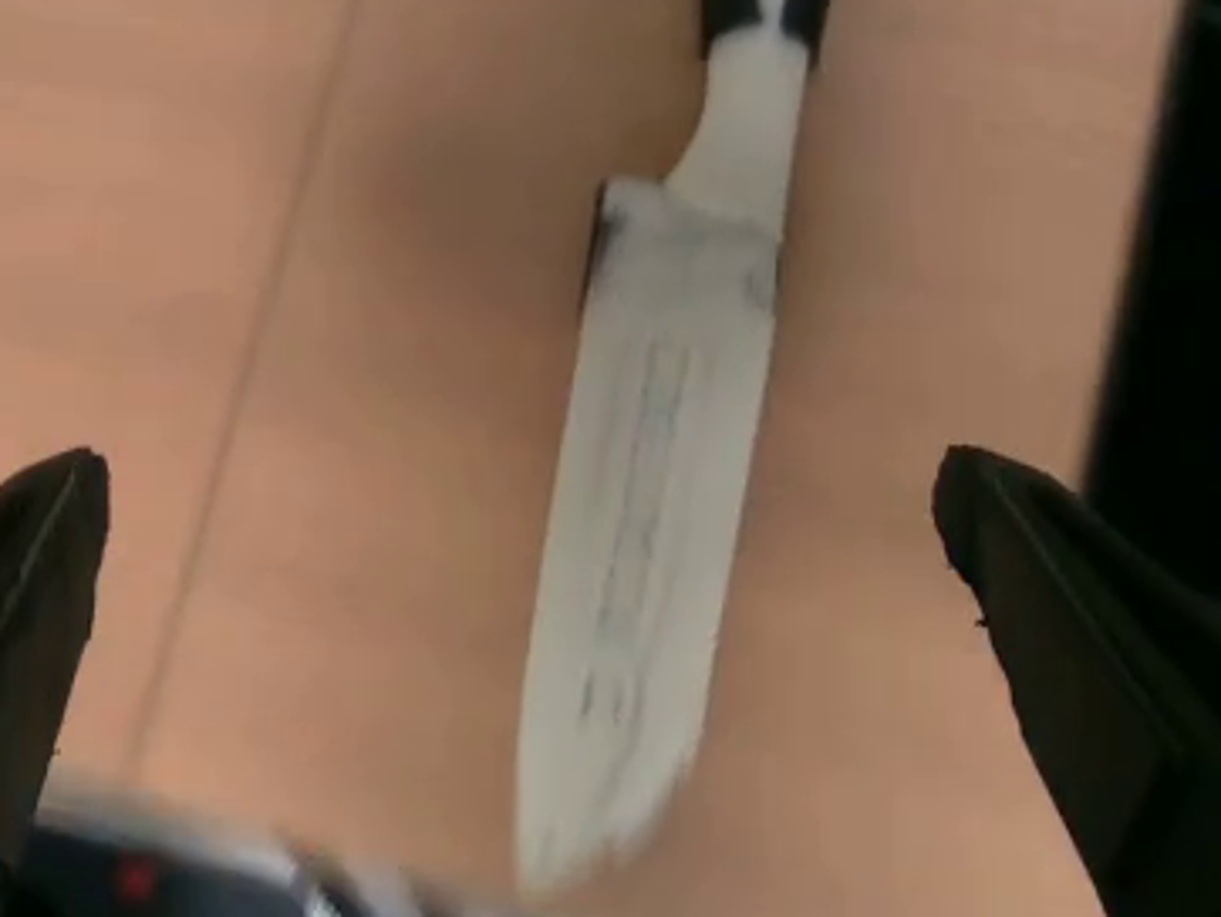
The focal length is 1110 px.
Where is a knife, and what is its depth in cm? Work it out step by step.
Location: (672, 477)
Opposite edges: (576, 379), (759, 409)
Size in pixels = sqrt((759 - 576)**2 + (409 - 379)**2) = 185 px
Physical size ~ 3.8 cm
Distance = focal length * physical size / size in pixels = 1110 * 3.8 / 185 = 22.8 cm
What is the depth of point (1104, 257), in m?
0.256
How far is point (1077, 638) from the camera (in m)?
0.100
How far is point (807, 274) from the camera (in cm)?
26.4
